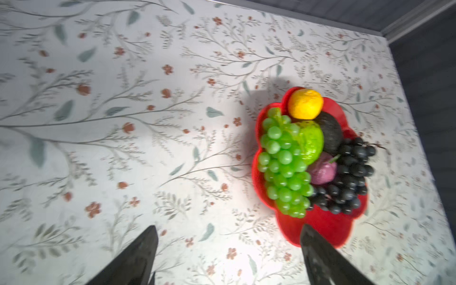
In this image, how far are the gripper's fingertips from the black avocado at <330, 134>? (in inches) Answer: The black avocado at <330, 134> is 10.7 in away.
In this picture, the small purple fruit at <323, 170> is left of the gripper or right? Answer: Easy: right.
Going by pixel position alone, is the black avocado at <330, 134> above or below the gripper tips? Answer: In the picture, the black avocado at <330, 134> is above the gripper tips.
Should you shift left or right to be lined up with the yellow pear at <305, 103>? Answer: The yellow pear at <305, 103>? right.
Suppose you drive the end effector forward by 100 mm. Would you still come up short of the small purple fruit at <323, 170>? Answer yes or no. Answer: yes
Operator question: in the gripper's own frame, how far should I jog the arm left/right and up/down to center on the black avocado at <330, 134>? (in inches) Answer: To center the black avocado at <330, 134> on the tool axis, the gripper moves 7.3 in right and 1.1 in down.
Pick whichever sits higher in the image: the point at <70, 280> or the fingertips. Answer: The fingertips are higher in the image.
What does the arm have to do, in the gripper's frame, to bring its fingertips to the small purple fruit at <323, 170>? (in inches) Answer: It's 6.5 in right, 2.9 in down and 6.3 in forward in the gripper's frame.
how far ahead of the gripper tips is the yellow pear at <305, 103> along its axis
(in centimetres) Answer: About 19.5 cm along the axis.
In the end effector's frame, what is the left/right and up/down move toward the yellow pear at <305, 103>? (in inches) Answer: The alignment correction needed for the yellow pear at <305, 103> in the tool frame is 5.0 in right and 1.0 in up.
